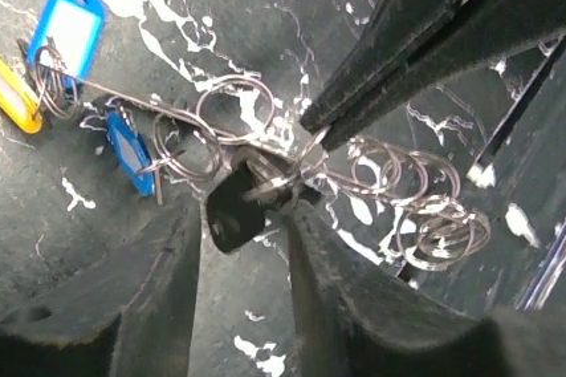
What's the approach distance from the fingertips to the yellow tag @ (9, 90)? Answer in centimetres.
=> Approximately 6.5 centimetres.
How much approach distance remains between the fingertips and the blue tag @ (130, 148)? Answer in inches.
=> Approximately 2.3 inches.
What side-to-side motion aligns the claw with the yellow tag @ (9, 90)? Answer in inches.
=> 3.4 inches left.
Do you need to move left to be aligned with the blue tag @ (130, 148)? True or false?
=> True.
